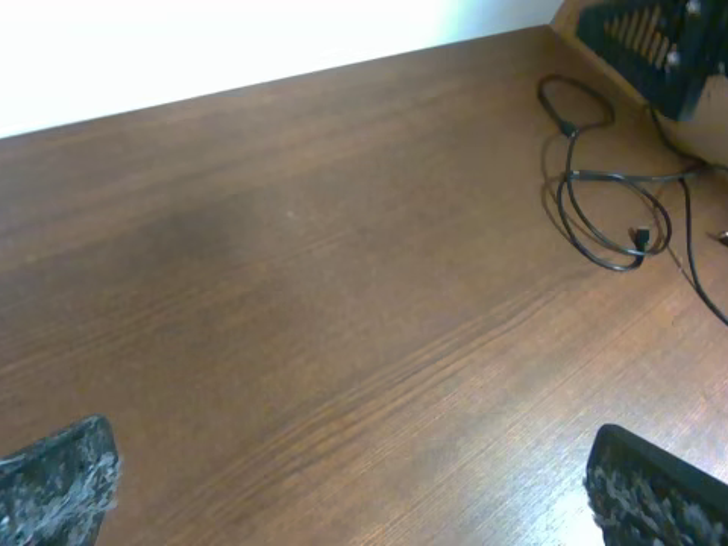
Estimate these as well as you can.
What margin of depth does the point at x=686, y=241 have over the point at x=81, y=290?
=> 27.1 cm
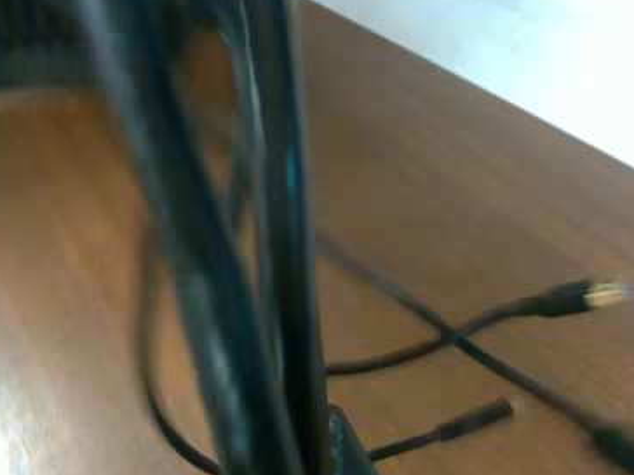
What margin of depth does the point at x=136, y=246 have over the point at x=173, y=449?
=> 15.8 cm
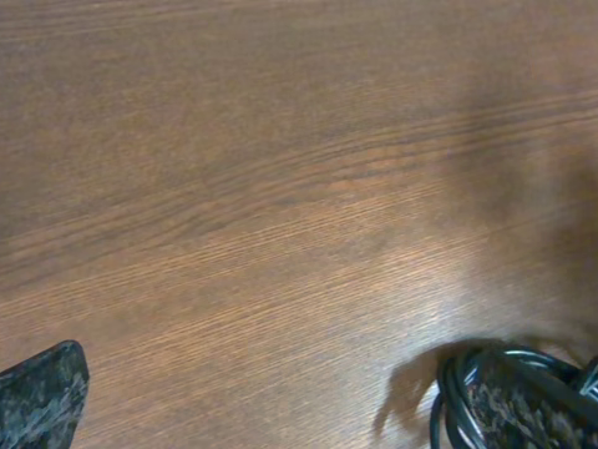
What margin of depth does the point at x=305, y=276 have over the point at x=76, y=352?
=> 19.7 cm
